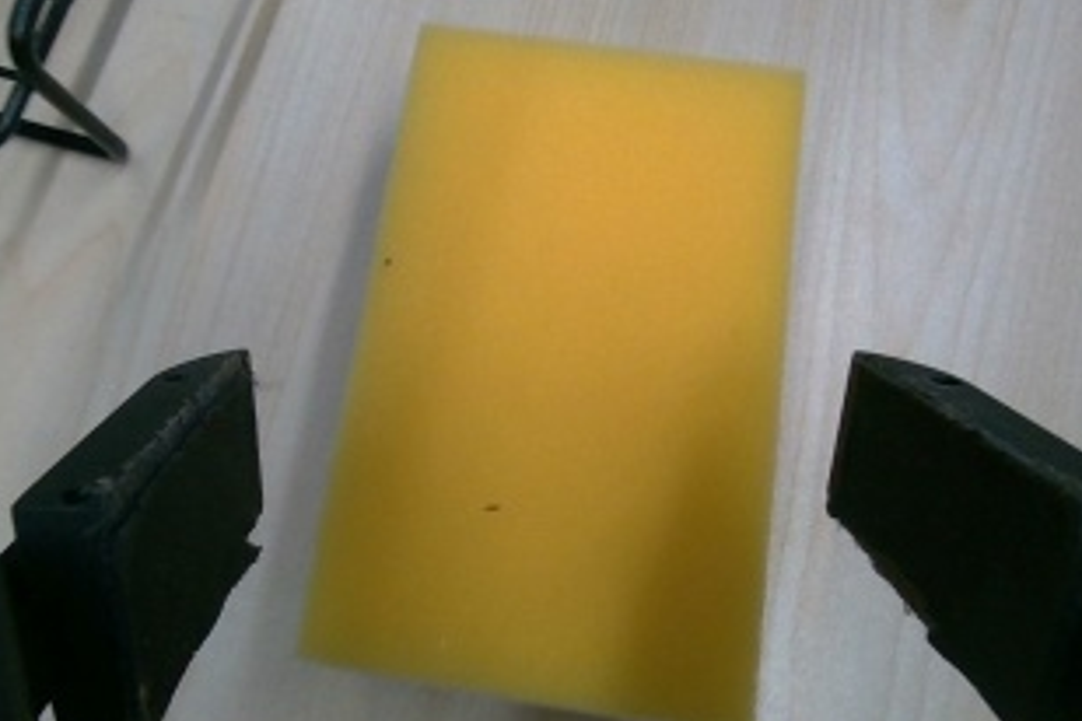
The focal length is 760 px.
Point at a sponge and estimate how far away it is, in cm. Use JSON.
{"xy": [576, 365], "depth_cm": 12.0}
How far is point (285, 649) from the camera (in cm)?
14.4
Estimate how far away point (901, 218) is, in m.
0.159
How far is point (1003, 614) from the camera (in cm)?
7.1
